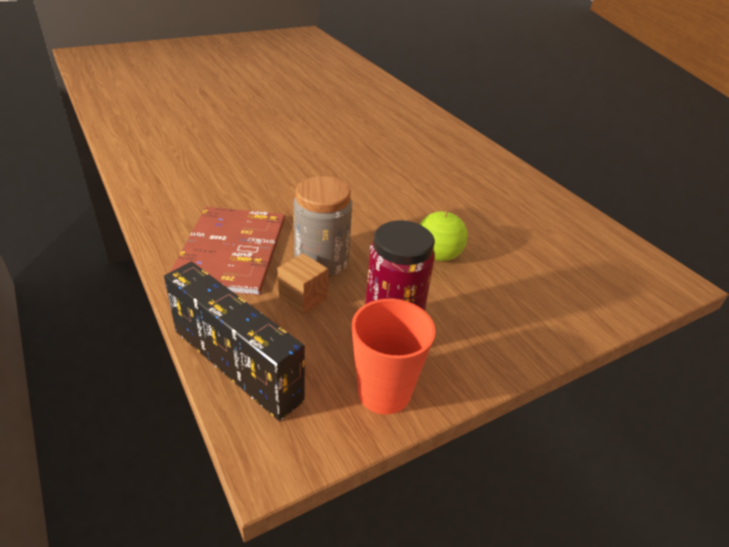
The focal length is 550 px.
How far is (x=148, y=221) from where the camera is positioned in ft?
2.72

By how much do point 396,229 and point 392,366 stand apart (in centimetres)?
15.5

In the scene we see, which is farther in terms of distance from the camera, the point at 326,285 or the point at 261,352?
the point at 326,285

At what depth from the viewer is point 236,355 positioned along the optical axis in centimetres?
56.6

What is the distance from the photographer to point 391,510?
3.972 ft

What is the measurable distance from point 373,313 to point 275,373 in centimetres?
12.0

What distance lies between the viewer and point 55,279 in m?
1.72

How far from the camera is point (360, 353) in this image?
53.4 centimetres

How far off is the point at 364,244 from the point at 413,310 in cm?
26.6

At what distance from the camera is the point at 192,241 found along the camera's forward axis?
78.1 centimetres

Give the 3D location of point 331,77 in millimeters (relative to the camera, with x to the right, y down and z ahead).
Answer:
(-81, -480, 1346)

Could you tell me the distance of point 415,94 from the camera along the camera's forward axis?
1295mm

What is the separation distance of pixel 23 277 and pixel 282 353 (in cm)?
154.7

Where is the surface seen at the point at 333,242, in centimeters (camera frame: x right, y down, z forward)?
(-4.0, -4.0, 71.7)

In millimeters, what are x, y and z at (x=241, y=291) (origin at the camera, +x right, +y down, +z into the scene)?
(-161, 23, 719)

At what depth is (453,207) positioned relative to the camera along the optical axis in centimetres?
91.7

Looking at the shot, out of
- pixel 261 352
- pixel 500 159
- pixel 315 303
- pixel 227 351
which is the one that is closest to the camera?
pixel 261 352

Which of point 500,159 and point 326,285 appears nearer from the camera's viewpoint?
point 326,285

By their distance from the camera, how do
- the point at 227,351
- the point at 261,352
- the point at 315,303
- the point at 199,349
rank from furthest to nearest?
the point at 315,303 > the point at 199,349 > the point at 227,351 > the point at 261,352

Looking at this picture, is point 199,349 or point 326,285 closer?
point 199,349

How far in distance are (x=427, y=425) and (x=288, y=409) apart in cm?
14.7

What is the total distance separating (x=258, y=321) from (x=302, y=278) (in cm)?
12.7

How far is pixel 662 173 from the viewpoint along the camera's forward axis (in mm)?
2553
